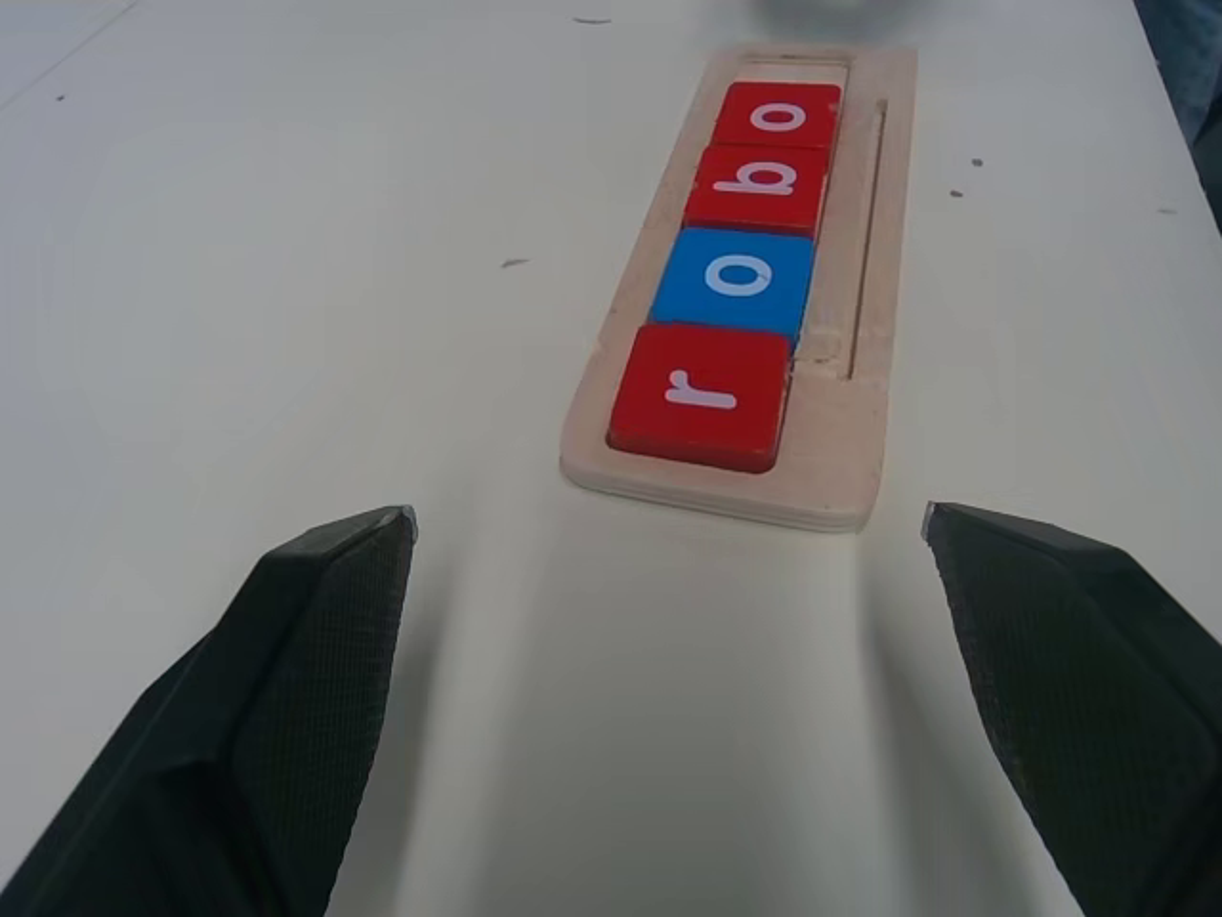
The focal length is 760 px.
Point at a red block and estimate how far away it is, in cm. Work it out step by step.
Pixel: (701, 390)
Endpoints: (623, 382), (783, 406)
Size in the image = √((783 − 623)² + (406 − 382)²) = 162 px
Real size ≈ 3.0 cm
Distance from the camera = focal length × real size ÷ size in the image = 760 × 3.0 ÷ 162 = 14.1 cm
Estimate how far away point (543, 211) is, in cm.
19.8
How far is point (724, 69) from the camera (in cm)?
22.7
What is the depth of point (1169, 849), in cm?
6.2
